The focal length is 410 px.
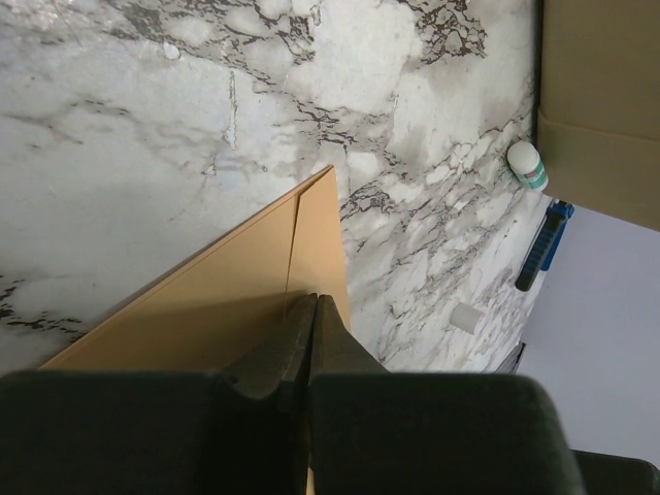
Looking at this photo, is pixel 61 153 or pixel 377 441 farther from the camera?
pixel 61 153

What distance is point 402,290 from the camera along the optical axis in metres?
0.223

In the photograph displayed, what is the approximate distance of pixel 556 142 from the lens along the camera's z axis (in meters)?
0.295

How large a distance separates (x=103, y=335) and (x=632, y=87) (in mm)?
276

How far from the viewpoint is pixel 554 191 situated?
0.345 meters

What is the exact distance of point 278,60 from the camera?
0.103m

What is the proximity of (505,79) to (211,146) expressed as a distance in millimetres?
197

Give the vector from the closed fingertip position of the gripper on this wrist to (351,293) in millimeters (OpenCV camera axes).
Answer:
(14, -1, 29)

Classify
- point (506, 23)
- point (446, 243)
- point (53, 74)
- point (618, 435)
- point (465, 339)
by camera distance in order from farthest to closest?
point (618, 435) → point (465, 339) → point (446, 243) → point (506, 23) → point (53, 74)

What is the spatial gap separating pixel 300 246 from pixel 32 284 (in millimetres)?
76

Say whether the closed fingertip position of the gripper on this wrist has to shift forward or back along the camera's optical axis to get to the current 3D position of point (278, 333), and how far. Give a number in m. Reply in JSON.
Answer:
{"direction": "back", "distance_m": 0.045}

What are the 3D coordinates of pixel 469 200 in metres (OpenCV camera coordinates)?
(0.086, -0.033, 0.254)

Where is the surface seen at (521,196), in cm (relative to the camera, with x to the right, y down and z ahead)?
(16.6, -5.0, 35.6)

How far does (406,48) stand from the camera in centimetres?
14.4

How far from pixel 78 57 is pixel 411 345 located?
0.799 feet

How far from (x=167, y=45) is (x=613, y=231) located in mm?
755

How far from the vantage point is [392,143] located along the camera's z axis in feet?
0.522

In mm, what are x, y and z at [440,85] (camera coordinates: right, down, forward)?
(46, -72, 172)

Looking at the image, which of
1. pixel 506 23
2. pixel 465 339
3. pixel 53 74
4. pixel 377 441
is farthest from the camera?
pixel 465 339

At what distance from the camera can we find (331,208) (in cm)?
14.2

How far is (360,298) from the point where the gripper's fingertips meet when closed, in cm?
4.3

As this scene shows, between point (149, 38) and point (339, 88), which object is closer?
point (149, 38)

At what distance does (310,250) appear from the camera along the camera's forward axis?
14.2 cm

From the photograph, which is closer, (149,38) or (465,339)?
(149,38)

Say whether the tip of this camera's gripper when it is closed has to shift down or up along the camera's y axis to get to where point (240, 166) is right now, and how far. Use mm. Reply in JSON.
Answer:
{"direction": "up", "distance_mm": 41}

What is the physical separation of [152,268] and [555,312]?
0.780 m

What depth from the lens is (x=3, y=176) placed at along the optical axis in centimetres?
6.8
